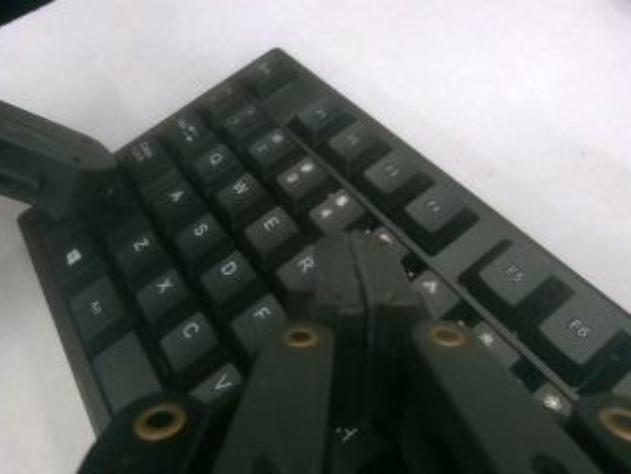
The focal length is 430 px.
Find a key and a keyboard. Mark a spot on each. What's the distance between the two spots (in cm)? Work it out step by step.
Key: pixel (125, 370), depth ≈ 12.1 cm
Keyboard: pixel (269, 168), depth ≈ 14.8 cm
Gap in the image plane ≈ 7.2 cm
Depth gap = 14.8 − 12.1 = 2.7 cm
Straight-line distance = √(gap in the image plane² + depth gap²) = √(7.2² + 2.7²) = 7.7 cm
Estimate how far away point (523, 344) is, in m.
0.105
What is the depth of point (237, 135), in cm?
15.8
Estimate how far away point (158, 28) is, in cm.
24.8
